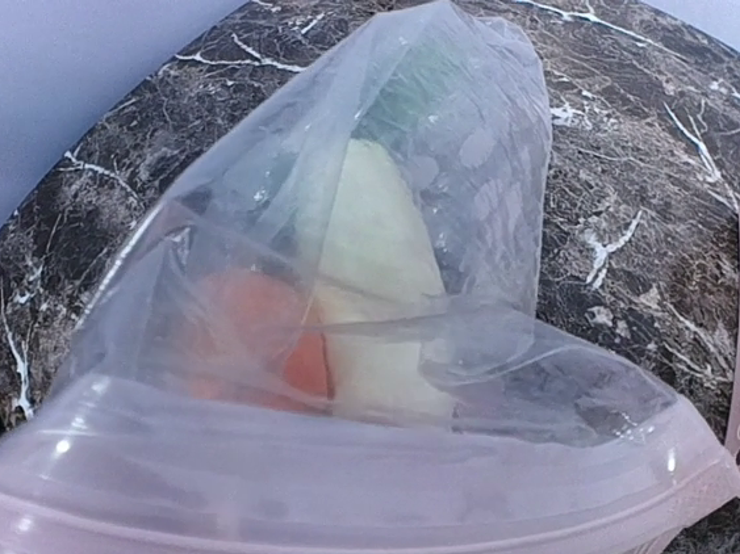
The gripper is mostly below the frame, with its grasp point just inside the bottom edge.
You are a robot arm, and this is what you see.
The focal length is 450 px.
side offset from the jaws to the cream-white vegetable located at column 379, row 259 (millimetres; use signs: + is right): 8
the cream-white vegetable located at column 379, row 259 range from camera (millimetres): 236
wrist-cam vertical offset from the tool axis to the cream-white vegetable located at column 379, row 259 (millimetres; positive means up): 12
